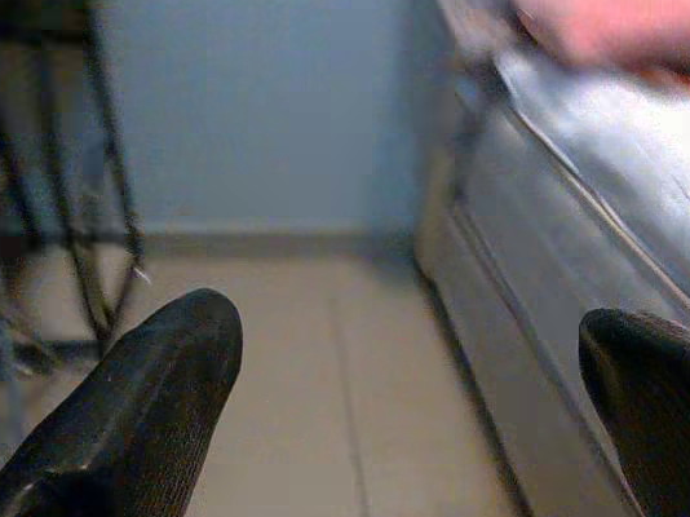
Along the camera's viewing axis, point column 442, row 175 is 107.1 centimeters out.
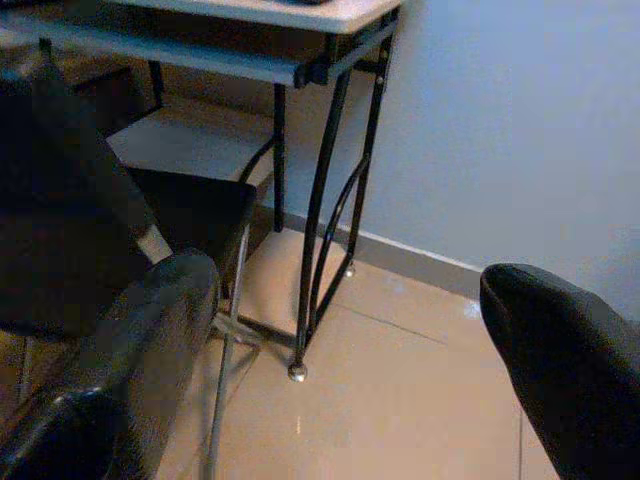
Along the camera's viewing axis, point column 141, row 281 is 7.6 centimeters out.
